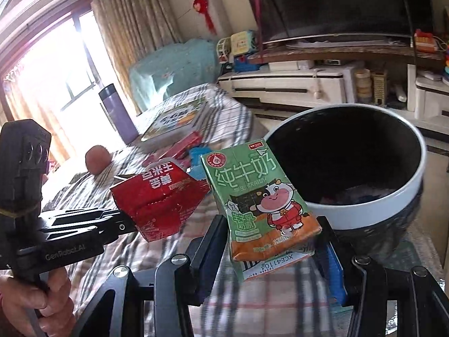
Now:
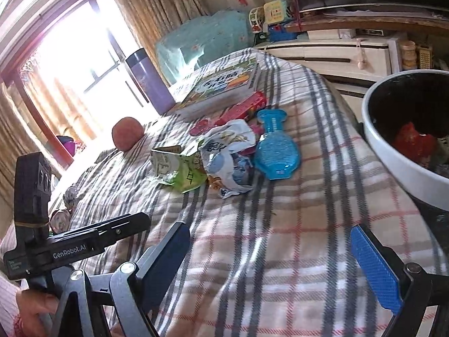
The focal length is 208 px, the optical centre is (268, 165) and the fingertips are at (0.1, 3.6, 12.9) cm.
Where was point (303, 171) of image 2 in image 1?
[207, 201]
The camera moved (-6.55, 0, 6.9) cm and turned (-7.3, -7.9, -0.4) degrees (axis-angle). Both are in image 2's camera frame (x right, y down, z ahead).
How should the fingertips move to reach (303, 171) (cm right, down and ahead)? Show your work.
Match in image 1: (207, 201)
Lens distortion: small
Without the rotation = (207, 201) rotated by (7.3, 7.9, 0.4) degrees = (238, 173)
Parallax in x = 238 - 303 = -65 px
Pixels from centre = 238 - 268 = -30 px
Depth = (focal length * move right - pixels from centre * move ahead) / parallax = (208 * (-6.55) - (-30) * 6.9) / (-65) = (-1362.4 - (-207)) / (-65) = -1155.4 / (-65) = 17.8 cm
Right of the camera = (x - centre x) * depth / focal length = (303 - 268) * 17.8 / 208 = 3.0 cm
Down from the camera = (y - centre y) * depth / focal length = (171 - 165) * 17.8 / 208 = 0.5 cm
Offset = (right, down, depth) - fingertips = (3.0, 0.5, 17.8) - (0.1, 3.6, 12.9) = (2.9, -3.1, 4.9) cm
Between the fingers? no
